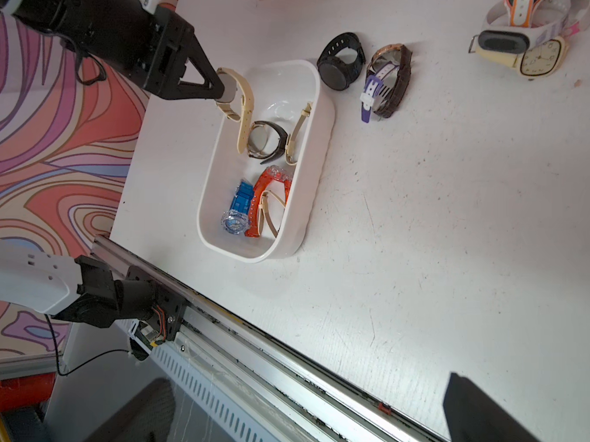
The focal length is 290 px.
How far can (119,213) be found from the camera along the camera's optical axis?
69.4cm

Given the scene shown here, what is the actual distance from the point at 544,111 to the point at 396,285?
0.691 ft

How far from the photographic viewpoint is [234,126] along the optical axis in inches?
18.04

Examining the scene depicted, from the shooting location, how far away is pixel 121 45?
0.866 feet

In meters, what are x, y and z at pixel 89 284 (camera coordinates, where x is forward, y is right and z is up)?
(0.455, -0.301, -0.088)

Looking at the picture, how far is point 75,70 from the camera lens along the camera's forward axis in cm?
65.1

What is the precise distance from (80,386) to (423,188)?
76.9 cm

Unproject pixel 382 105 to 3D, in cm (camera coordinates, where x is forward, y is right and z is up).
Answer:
(33.8, 10.3, 12.6)

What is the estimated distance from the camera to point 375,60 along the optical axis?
344mm

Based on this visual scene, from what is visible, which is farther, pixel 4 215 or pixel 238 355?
pixel 4 215

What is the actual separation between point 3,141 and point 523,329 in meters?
0.87

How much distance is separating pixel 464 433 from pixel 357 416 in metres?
0.27

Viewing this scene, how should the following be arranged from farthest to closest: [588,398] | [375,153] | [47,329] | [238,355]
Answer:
[47,329] > [238,355] > [375,153] > [588,398]

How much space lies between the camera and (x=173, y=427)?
1.515ft

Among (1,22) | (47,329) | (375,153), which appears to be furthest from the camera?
(47,329)

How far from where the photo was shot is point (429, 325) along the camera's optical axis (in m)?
0.28

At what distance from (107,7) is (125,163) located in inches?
22.52

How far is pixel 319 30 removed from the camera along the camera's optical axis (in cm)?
44.9

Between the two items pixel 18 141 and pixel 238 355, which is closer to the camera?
pixel 238 355

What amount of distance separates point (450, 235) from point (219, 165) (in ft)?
1.07

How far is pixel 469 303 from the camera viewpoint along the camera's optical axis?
0.27 metres

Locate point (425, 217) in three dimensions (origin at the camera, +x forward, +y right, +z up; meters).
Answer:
(0.307, 0.141, 0.004)
